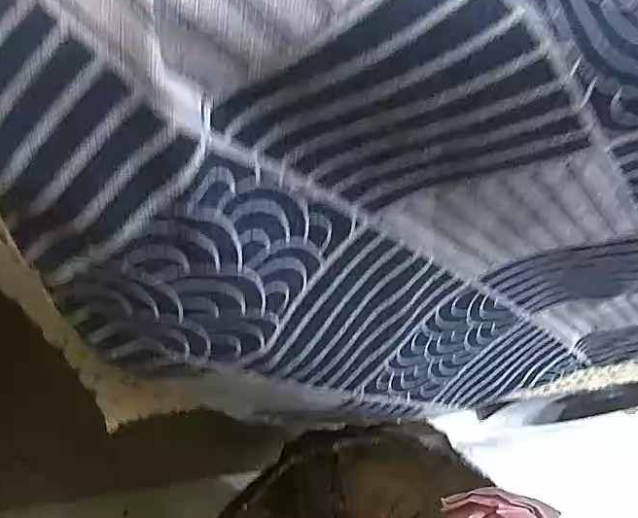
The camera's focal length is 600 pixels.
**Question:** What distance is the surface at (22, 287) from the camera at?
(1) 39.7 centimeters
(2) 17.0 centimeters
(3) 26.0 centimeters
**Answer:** 2

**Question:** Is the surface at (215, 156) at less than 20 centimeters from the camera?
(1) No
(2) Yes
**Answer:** 2

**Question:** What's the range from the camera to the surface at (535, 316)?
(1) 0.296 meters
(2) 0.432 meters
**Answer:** 1

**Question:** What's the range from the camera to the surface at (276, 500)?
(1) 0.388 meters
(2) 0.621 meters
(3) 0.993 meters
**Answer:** 1

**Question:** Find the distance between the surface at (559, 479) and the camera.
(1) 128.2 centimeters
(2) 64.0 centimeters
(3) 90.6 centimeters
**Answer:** 3

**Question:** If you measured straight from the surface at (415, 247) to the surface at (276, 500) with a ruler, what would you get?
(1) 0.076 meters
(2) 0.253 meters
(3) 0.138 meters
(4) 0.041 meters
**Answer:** 2

